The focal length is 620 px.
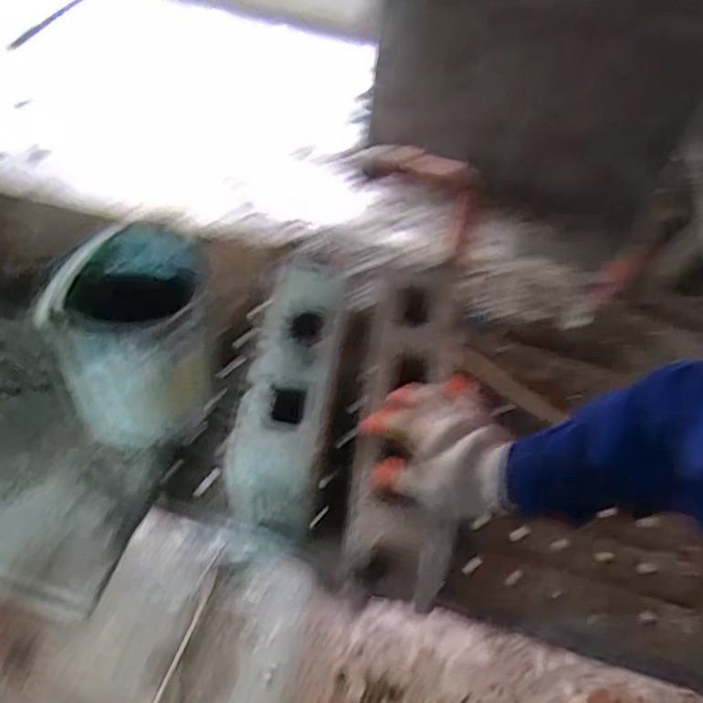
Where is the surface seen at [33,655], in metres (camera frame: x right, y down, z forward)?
(-0.577, 0.551, 1.122)

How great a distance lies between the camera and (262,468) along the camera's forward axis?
63.7 centimetres

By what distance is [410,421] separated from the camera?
0.612m

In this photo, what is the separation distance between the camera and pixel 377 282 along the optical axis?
1.822 metres

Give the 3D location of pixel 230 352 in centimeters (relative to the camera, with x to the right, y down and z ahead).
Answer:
(-18.0, 0.2, 92.1)

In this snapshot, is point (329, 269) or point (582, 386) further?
point (329, 269)

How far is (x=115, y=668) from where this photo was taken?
3.759 ft

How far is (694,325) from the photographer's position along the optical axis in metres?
1.774

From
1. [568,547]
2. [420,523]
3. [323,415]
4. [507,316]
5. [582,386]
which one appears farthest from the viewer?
[507,316]

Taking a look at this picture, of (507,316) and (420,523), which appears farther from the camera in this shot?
(507,316)

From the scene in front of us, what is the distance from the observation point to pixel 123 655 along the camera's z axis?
1.159 meters

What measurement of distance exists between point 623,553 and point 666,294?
3.932 ft

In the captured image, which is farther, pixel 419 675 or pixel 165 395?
pixel 419 675

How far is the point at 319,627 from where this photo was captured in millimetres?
1227

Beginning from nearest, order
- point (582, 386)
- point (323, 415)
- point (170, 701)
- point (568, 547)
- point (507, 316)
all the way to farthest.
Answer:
point (323, 415), point (568, 547), point (582, 386), point (170, 701), point (507, 316)

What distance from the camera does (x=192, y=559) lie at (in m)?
1.254

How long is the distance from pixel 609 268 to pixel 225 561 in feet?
3.919

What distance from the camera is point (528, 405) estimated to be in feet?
2.962

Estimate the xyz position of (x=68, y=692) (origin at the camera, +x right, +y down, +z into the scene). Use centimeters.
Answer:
(-50.8, 61.1, 110.9)

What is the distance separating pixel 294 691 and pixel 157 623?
295 mm

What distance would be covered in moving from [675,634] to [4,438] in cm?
81.5

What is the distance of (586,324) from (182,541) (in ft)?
3.779

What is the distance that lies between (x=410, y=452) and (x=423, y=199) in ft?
4.713
